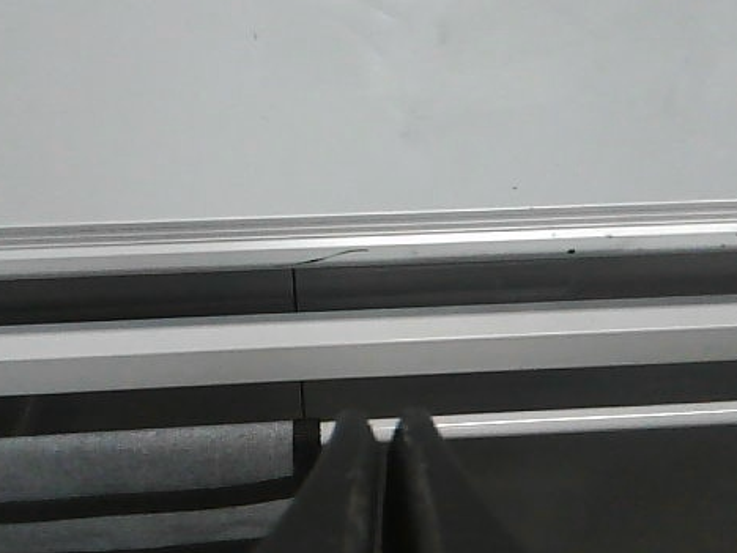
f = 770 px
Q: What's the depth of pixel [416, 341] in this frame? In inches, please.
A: 11.9 in.
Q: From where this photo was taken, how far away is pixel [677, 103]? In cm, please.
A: 25.5 cm.
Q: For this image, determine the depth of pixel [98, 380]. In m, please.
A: 0.304 m.
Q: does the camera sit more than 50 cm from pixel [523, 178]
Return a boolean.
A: False
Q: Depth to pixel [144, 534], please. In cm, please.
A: 37.9 cm.
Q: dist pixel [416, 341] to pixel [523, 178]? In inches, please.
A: 3.0 in.
